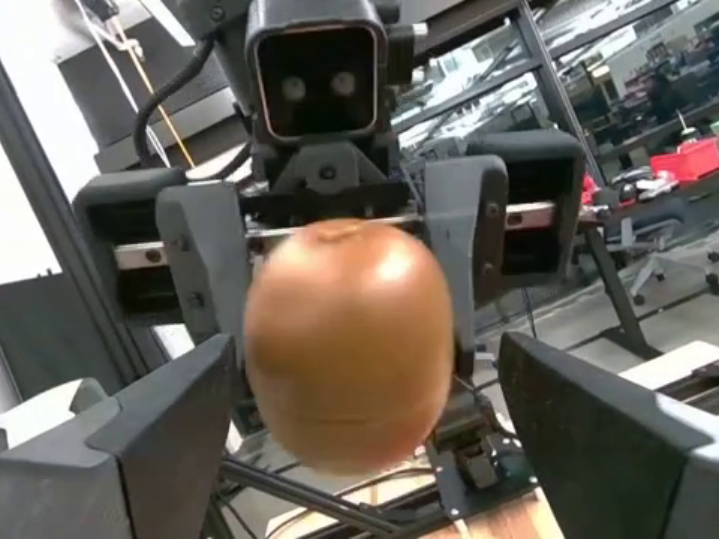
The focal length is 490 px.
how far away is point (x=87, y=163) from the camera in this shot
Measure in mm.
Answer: 3273 millimetres from the camera.
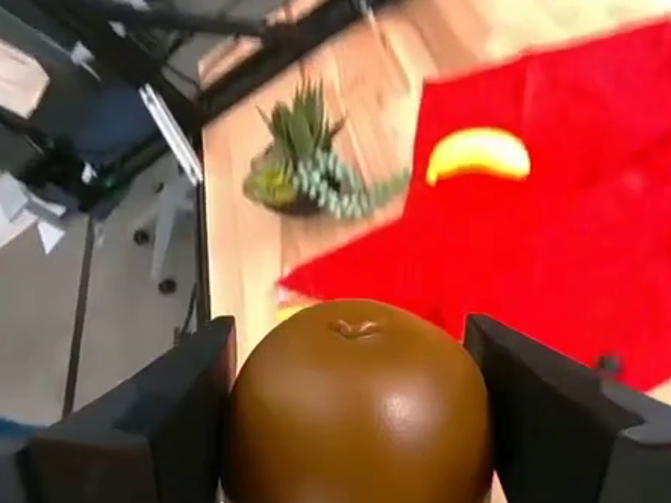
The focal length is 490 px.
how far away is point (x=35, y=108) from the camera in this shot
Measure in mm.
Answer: 1608 millimetres from the camera.
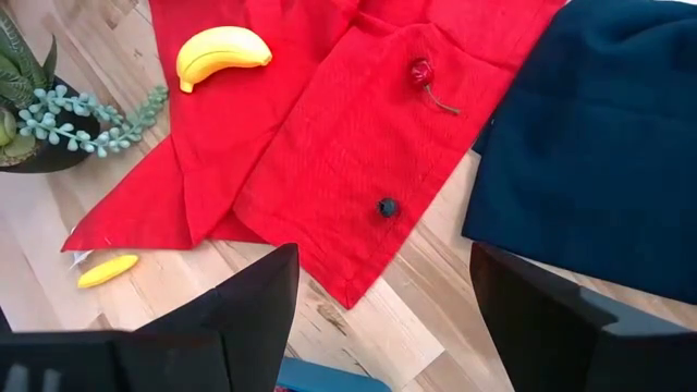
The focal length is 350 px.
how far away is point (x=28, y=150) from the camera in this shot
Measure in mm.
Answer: 302 millimetres from the camera.
